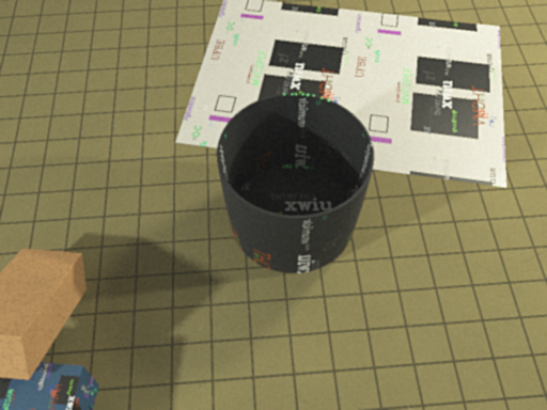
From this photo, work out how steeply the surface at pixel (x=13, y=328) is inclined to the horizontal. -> 31 deg
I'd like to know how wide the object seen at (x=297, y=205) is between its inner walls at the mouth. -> 0.109 m
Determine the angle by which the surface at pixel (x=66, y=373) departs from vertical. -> 90 deg
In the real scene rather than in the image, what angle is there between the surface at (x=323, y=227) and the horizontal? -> 88 deg
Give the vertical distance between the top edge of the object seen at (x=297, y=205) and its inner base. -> 0.084 m
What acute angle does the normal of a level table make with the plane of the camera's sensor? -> 57 deg
